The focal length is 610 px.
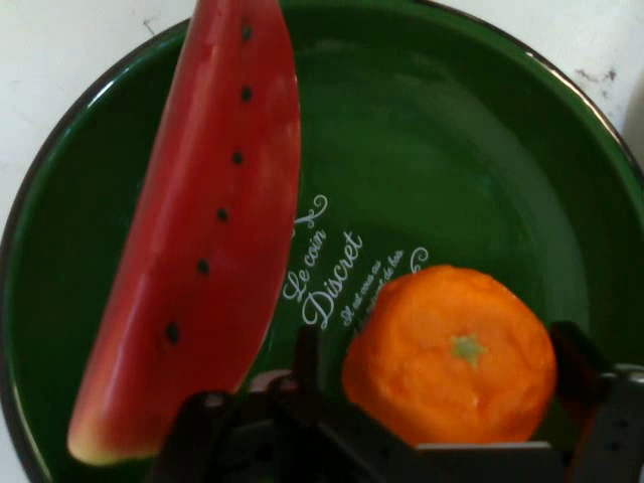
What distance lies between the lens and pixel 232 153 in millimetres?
185

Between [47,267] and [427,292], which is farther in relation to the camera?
[47,267]

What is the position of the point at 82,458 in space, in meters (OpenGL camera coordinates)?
(-0.056, -0.051, -0.144)

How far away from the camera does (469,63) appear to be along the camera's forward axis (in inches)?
9.16

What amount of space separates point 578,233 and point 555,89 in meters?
0.053

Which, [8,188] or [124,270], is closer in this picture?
[124,270]

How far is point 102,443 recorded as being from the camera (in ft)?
0.470

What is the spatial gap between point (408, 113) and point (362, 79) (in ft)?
0.074

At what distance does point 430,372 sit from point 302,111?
4.84 inches

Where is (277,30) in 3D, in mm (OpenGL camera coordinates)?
(-15, 71, -207)

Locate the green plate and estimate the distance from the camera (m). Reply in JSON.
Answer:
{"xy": [452, 131], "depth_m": 0.242}

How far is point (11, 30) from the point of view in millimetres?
266

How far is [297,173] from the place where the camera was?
0.751 feet

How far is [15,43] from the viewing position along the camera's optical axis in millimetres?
264

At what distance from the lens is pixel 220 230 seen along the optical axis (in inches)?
7.11

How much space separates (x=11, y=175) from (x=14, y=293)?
62 millimetres

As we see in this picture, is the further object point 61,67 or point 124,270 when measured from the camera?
point 61,67

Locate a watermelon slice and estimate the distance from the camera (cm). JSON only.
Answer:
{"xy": [211, 230], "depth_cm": 17.6}

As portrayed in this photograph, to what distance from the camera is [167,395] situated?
0.526 feet

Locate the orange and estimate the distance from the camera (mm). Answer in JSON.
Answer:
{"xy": [452, 353], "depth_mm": 175}
